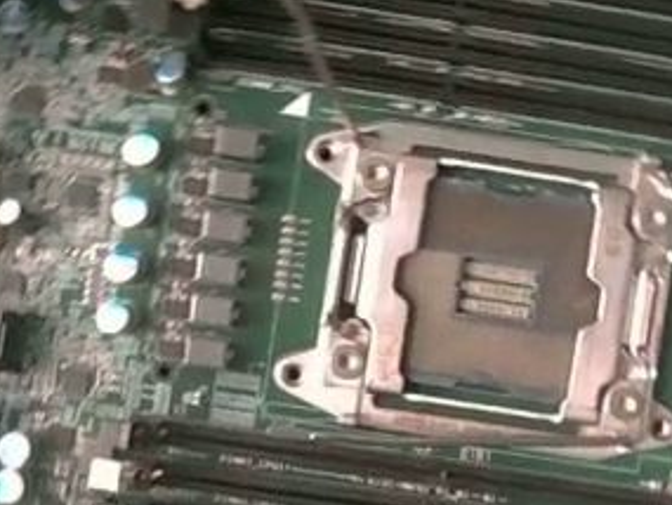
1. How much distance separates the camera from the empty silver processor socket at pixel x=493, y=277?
23.3 cm
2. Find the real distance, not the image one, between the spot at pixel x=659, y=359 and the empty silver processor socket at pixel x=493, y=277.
4.7 cm
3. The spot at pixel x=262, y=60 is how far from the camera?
23.5 cm
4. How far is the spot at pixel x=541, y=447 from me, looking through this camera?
22.7 cm
